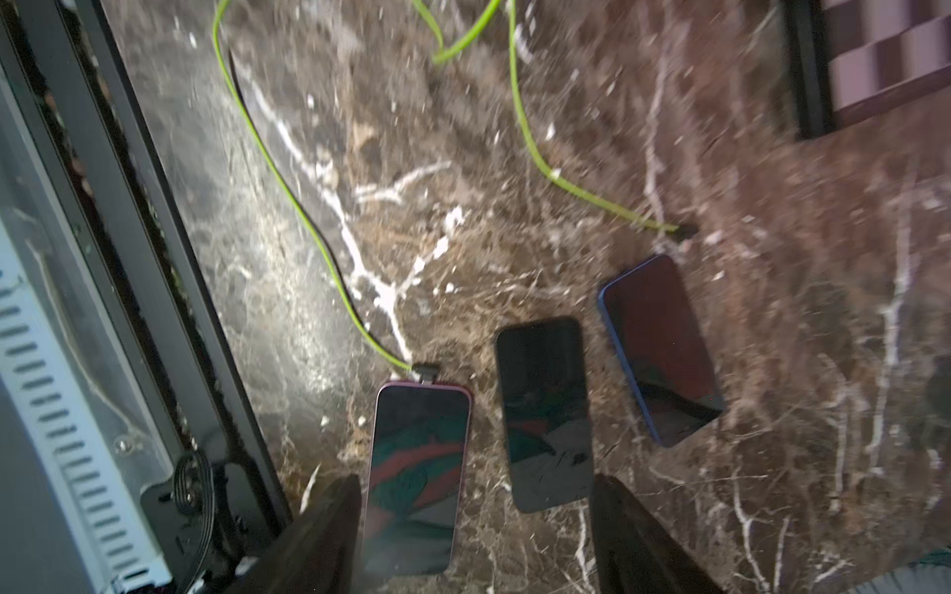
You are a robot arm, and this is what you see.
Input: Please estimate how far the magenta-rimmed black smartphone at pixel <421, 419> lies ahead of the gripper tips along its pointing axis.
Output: 12.5 cm
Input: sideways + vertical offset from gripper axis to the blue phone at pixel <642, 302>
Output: Right: 13.5 cm and down: 2.9 cm
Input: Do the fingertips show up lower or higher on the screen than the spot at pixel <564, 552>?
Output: Higher
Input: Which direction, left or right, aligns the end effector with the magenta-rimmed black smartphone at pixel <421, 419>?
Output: Left
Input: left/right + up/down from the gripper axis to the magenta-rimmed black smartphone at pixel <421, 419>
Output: Left: 3.9 cm and down: 9.5 cm
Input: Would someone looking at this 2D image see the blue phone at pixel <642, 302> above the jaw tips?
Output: Yes
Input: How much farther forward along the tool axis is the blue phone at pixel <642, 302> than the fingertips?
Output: 17.8 cm
